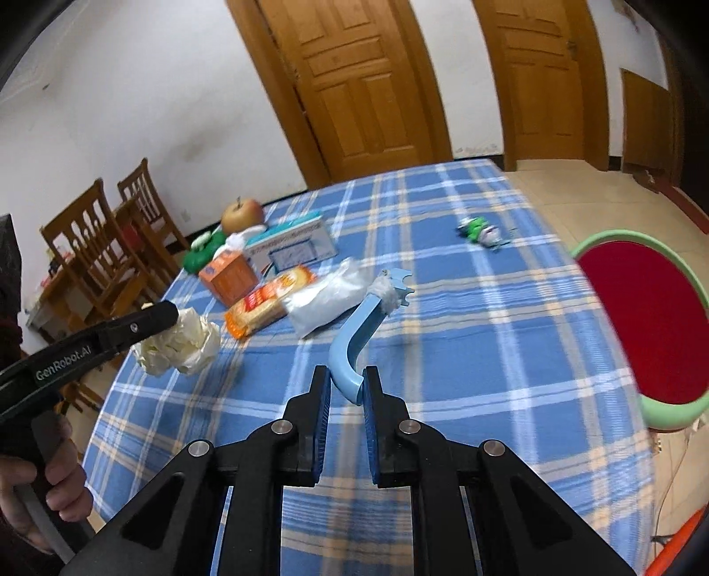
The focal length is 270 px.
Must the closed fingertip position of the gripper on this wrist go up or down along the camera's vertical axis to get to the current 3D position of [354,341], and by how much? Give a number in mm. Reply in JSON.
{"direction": "up", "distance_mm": 19}

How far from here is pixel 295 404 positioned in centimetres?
8.7

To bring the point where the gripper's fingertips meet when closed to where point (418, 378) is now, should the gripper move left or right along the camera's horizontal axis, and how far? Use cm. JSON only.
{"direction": "right", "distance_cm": 4.3}

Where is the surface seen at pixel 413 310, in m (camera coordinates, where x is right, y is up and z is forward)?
(0.049, -0.005, 0.206)

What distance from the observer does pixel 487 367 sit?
154 millimetres

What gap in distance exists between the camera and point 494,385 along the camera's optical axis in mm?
145

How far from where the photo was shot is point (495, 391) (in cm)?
14.2

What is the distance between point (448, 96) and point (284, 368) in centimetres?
168.5

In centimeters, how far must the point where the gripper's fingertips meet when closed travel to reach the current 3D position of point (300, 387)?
7.4

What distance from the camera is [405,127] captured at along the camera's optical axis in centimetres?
153.3

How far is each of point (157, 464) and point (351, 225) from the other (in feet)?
1.096

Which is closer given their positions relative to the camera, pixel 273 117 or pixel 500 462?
pixel 500 462

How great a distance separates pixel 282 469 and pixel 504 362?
0.147m

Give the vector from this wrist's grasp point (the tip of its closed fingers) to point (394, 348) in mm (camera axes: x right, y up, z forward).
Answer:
(31, 5, 59)

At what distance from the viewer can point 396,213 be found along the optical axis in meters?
0.316

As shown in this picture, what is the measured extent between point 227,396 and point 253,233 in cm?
22.7

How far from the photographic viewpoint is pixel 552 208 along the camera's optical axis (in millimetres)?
1066

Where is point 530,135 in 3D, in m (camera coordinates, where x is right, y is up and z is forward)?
(1.296, 1.199, 1.356)

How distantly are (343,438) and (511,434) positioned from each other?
100 millimetres

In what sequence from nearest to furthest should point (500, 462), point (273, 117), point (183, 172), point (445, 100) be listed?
point (500, 462) → point (445, 100) → point (273, 117) → point (183, 172)

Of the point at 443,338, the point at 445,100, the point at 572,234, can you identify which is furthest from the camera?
the point at 445,100

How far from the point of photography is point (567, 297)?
0.534ft

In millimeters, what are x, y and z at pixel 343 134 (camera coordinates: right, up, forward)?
(-38, 1192, 1666)

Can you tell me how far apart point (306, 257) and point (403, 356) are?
158mm

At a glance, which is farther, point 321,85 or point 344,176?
point 344,176

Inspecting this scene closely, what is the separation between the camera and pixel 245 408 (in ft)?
0.615

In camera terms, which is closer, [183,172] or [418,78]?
[418,78]
